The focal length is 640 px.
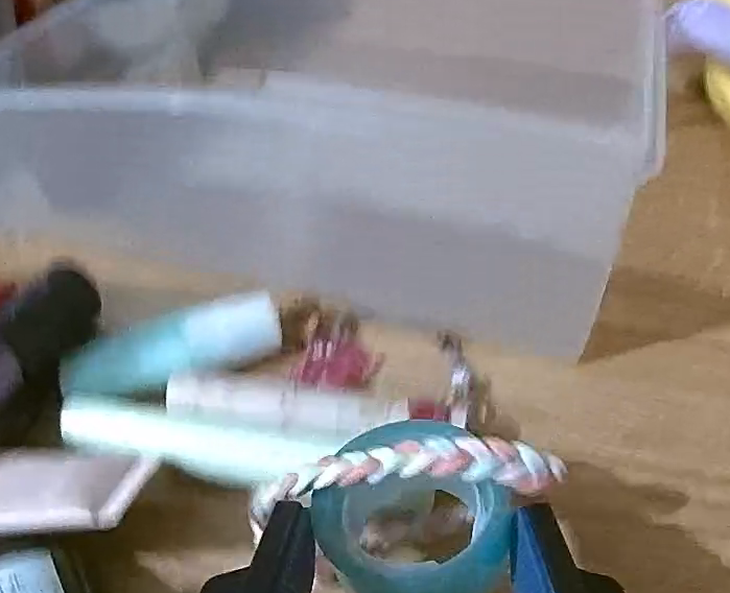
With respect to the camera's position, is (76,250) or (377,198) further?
(76,250)

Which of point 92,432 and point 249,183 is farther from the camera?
point 249,183

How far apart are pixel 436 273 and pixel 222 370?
6.9cm

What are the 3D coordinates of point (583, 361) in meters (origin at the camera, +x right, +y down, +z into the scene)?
(0.066, 0.019, 0.187)

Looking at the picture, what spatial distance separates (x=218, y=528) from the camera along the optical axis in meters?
0.156

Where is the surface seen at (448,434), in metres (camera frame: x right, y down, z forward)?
(0.017, 0.028, 0.127)

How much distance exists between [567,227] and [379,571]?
9.7cm

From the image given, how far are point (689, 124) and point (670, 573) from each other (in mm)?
239

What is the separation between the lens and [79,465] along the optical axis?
0.152 meters

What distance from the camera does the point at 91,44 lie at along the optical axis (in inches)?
10.89

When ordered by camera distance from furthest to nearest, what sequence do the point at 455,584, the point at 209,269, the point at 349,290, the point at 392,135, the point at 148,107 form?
the point at 209,269
the point at 349,290
the point at 148,107
the point at 392,135
the point at 455,584

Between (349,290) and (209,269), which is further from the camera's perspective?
(209,269)

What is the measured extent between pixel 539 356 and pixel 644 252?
7.0 cm

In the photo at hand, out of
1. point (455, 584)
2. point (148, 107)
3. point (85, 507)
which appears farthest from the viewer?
point (148, 107)

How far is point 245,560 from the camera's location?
0.488ft

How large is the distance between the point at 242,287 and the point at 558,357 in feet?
0.355

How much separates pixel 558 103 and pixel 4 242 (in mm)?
265

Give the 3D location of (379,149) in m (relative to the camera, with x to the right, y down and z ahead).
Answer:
(0.003, -0.037, 0.161)

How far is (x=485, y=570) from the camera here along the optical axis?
107 mm

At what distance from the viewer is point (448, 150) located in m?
0.154

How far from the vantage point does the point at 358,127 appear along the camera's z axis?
0.158 m

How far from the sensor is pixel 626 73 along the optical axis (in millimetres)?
268

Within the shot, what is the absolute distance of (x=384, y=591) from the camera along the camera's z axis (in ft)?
0.355
